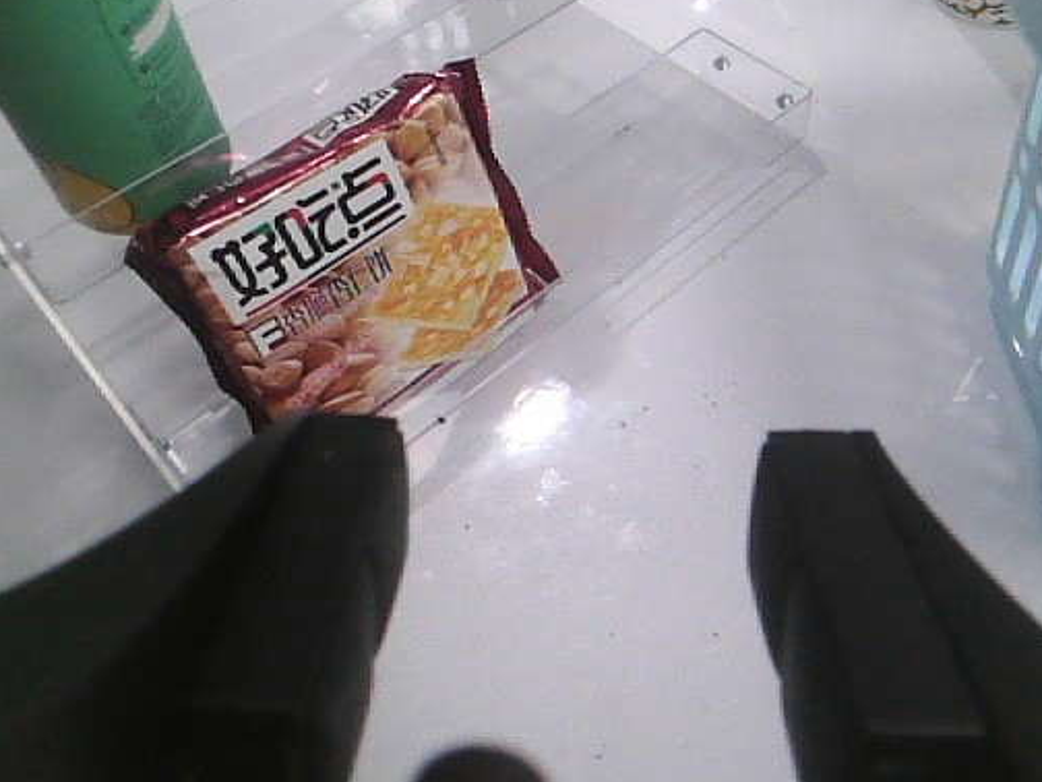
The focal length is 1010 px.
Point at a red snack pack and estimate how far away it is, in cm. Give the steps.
Pixel: (366, 259)
Opposite edges: (204, 353), (506, 175)
Size in pixels = sqrt((506 - 204)**2 + (353 - 175)**2) = 351 px
True size ~ 13.7 cm
Distance = focal length * true size / size in pixels = 1010 * 13.7 / 351 = 39.4 cm
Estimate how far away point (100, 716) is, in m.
0.07
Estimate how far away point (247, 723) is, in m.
0.07
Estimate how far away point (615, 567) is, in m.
0.39
